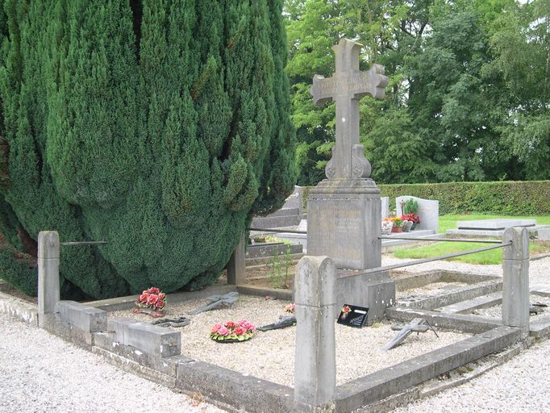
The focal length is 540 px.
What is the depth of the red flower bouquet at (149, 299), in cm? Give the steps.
Opposite edges: (135, 300), (166, 300)
True size ≈ 35.4 cm
Size in the image = 166 - 135 = 31 px
Distance = focal length · true size / size in the image = 540 · 35.4 / 31 = 616.6 cm
